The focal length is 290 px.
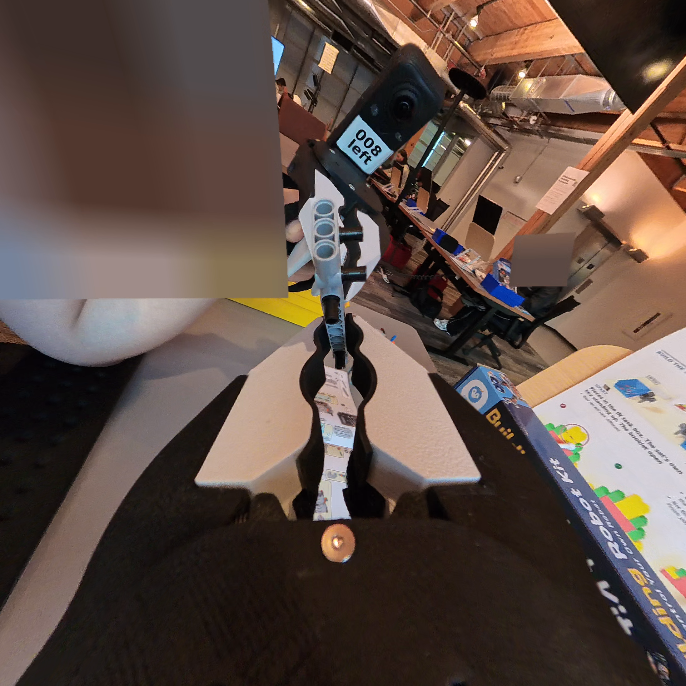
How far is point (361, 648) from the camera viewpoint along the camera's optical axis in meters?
0.040

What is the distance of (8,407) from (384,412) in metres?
0.390

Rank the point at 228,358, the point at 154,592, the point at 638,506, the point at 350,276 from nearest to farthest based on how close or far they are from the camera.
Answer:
the point at 154,592
the point at 350,276
the point at 638,506
the point at 228,358

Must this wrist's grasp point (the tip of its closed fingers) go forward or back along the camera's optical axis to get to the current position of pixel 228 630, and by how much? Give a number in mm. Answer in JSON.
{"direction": "back", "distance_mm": 112}

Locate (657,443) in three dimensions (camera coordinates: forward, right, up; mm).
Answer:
(333, 365, -116)

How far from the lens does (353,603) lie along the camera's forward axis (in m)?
0.043

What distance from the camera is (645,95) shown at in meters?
2.428

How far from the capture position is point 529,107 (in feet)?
14.215

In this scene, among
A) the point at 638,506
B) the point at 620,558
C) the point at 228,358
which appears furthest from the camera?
the point at 228,358

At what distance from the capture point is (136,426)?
34.0 centimetres

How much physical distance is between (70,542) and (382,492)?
1.085ft

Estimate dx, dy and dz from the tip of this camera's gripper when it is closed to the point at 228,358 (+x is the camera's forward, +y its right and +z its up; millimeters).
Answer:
(333, -191, -39)

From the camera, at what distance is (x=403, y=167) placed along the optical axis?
4.366m

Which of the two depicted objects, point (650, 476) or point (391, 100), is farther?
point (650, 476)

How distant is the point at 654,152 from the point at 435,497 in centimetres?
632.6

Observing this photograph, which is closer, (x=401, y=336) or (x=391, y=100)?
(x=391, y=100)

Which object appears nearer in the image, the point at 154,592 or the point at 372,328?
the point at 154,592

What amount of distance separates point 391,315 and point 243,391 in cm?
281.3

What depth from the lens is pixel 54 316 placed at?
0.289 meters

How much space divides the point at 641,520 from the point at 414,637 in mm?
451

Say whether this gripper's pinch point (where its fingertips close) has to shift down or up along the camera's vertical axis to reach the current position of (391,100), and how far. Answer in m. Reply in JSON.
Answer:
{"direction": "up", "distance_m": 0.157}

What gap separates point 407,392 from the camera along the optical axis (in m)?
0.088

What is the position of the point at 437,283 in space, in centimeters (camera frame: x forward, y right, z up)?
(366.1, 120.2, 75.7)

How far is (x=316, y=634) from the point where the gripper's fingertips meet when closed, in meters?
0.125

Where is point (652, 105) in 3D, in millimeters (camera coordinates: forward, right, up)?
(2479, 2670, 2045)

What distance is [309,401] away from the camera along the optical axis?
9.3 centimetres

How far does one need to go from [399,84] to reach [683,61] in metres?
4.039
